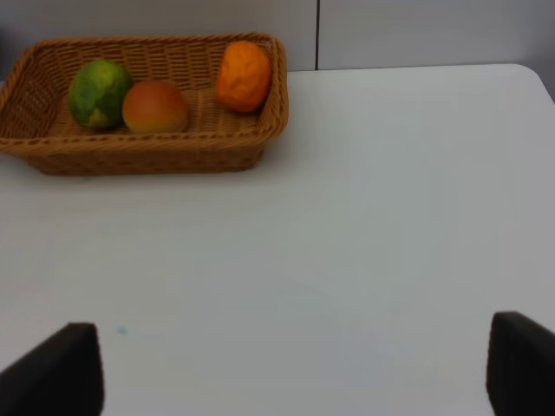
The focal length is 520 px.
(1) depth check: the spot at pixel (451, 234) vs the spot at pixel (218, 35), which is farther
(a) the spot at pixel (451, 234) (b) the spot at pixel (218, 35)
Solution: (b)
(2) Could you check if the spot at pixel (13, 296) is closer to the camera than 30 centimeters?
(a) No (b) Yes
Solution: (a)
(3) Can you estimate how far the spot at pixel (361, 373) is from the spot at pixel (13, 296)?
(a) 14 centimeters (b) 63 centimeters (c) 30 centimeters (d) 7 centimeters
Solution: (c)
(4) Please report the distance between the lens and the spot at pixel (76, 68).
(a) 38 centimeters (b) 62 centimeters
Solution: (b)
